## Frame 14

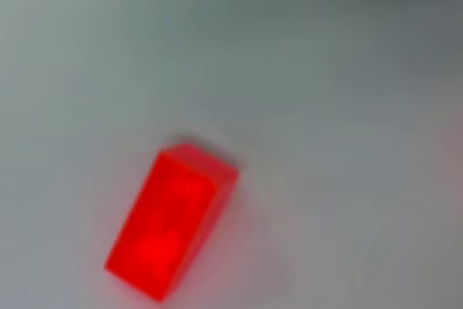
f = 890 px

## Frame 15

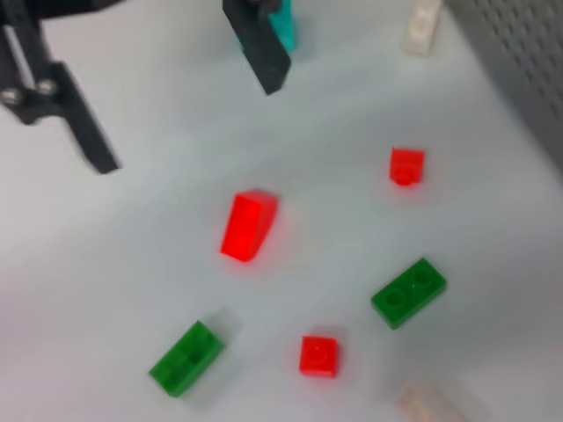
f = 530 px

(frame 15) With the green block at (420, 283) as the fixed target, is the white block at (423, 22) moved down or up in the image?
Down
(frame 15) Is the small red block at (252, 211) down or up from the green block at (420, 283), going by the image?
Up
